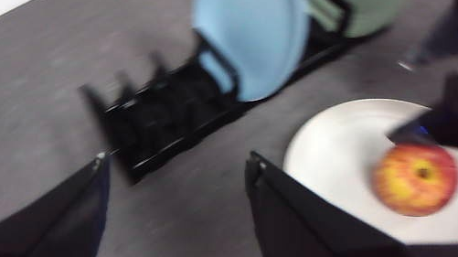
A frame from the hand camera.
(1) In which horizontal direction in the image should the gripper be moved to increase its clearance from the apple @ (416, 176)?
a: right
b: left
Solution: b
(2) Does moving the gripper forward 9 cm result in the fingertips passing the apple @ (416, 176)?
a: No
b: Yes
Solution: a
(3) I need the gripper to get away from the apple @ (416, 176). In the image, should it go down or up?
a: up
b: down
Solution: a
